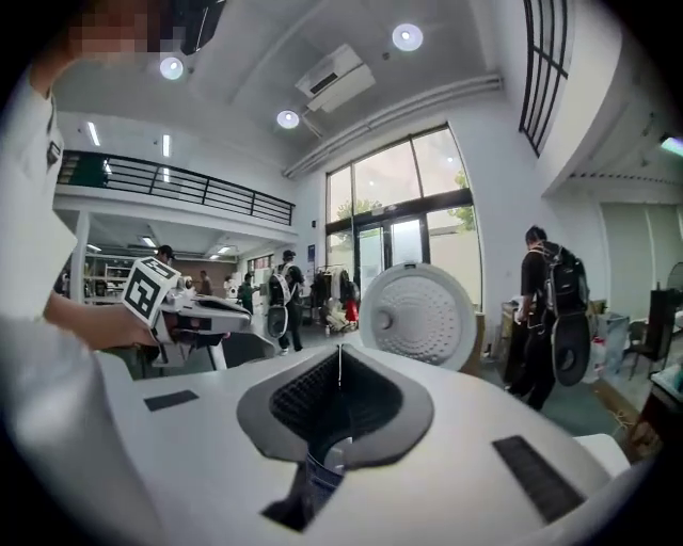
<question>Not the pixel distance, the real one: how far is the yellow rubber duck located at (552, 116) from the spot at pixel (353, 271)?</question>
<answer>No yellow rubber duck in view</answer>
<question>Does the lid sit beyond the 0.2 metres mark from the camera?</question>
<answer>Yes</answer>
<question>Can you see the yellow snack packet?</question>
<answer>No</answer>
